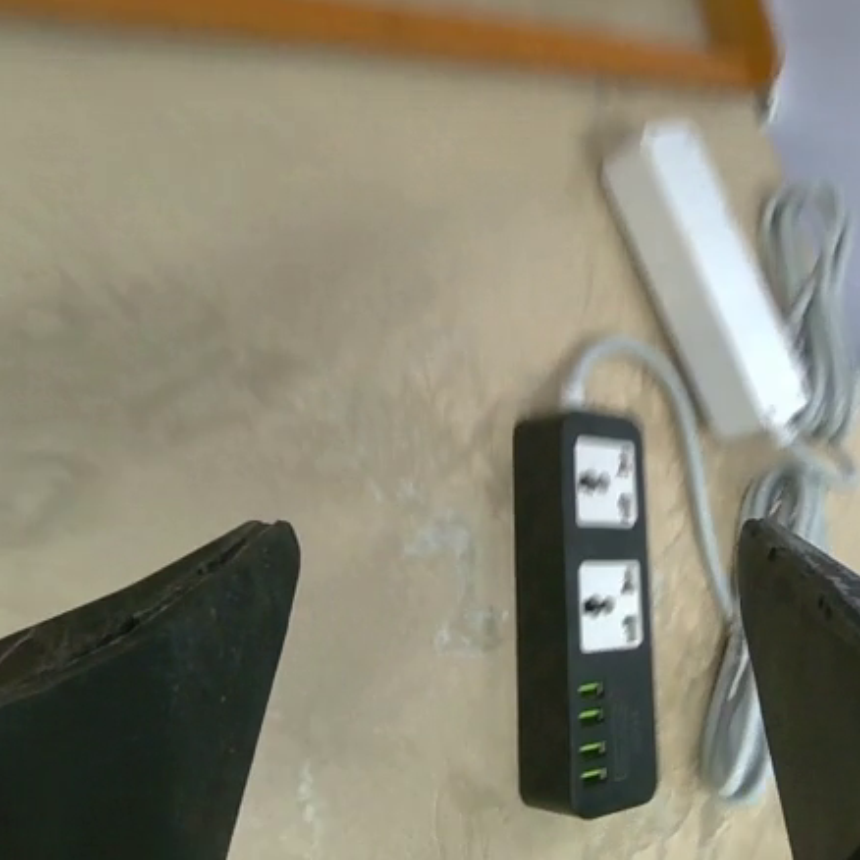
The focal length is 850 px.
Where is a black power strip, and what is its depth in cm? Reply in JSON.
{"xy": [578, 448], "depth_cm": 34.6}
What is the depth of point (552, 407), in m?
0.38
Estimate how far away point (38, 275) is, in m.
0.25
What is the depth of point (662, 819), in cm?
38.0
